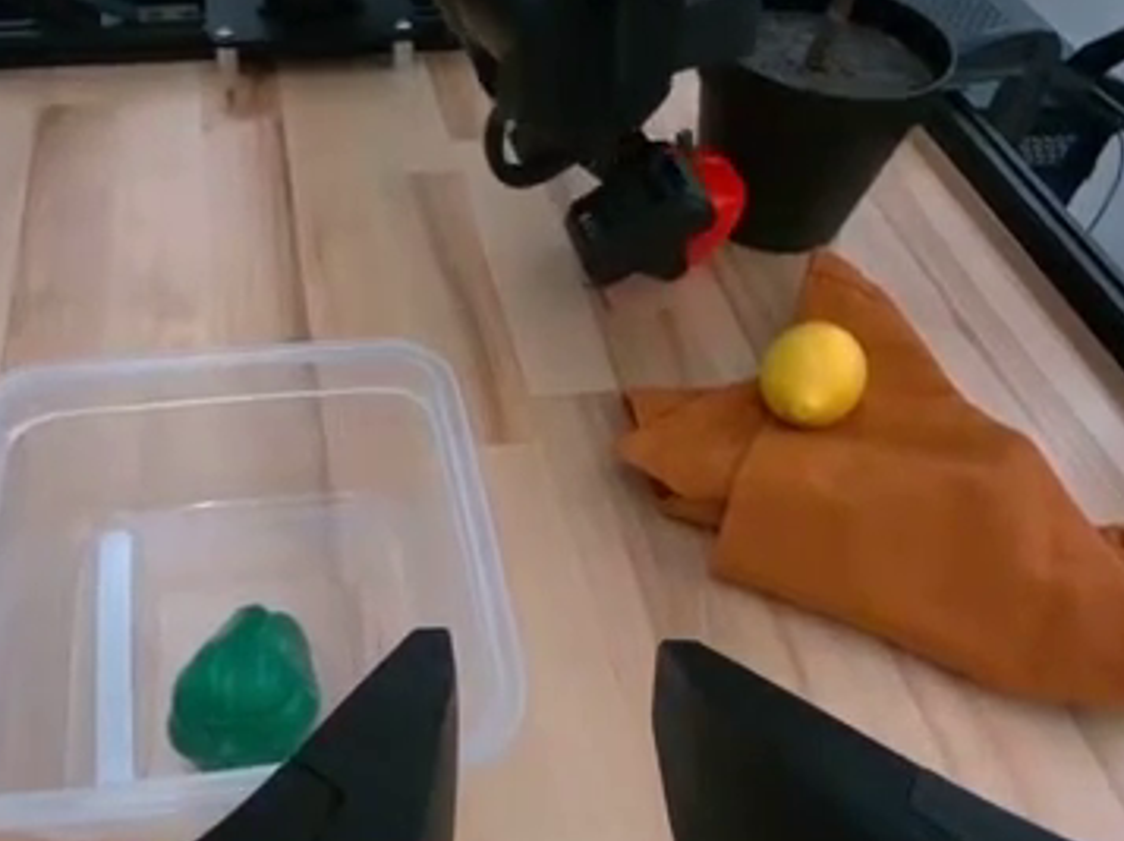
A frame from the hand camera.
If the photo is flipped horizontally, on which side of the lemon at <813, 366> would the green pepper at <247, 691> appear: right or left?
Right
Sweeping the green pepper at <247, 691> closer to the lemon at <813, 366>: fingers go on which side of the green pepper at <247, 691>, right or left, in the camera view?
Left
If this photo were flipped upside down, would the lemon at <813, 366> appear below the green pepper at <247, 691>?
Yes
